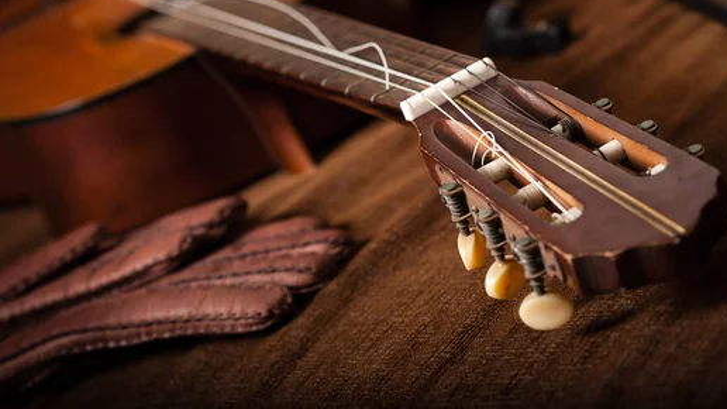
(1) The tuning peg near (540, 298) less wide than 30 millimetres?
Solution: yes
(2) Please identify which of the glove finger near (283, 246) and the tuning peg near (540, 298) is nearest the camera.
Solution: the tuning peg
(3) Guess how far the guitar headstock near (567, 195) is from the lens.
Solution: 577 millimetres
